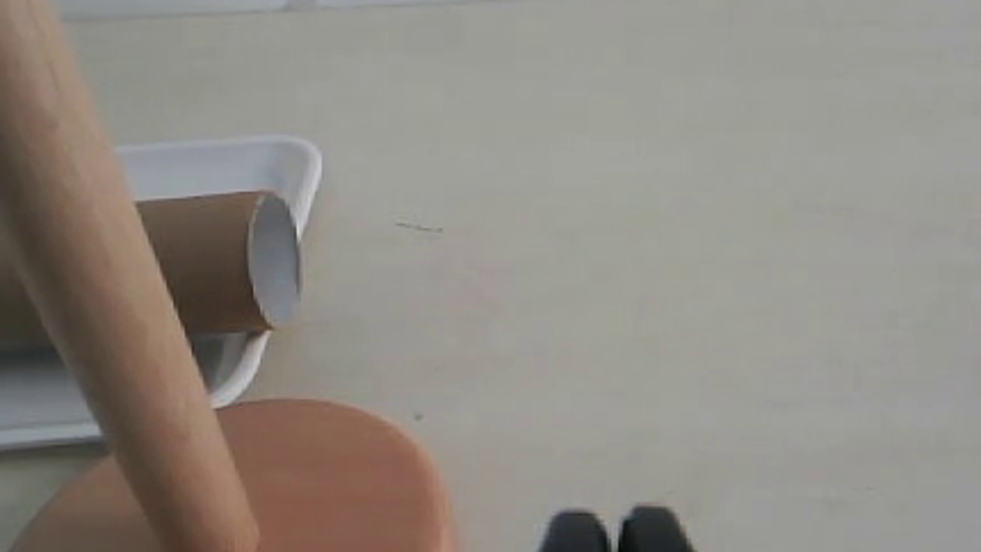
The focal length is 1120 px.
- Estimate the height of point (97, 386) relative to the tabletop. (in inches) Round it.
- It's 4 in up.
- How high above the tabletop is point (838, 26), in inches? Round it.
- Its height is 0 in.
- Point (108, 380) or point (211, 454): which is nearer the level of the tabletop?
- It's point (211, 454).
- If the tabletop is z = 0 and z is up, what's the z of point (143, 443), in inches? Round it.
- It's 3 in up.
